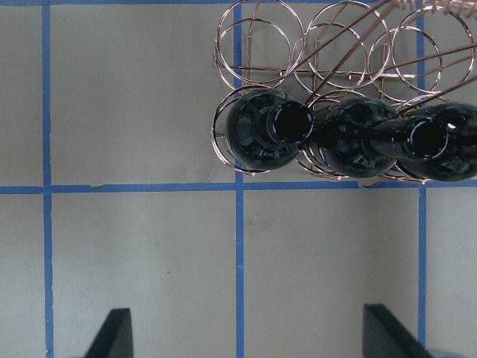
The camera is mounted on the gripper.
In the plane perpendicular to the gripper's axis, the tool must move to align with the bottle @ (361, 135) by 4 inches right and 3 inches up.
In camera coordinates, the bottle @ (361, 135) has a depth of 12 inches.
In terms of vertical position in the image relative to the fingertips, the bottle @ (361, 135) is further up.
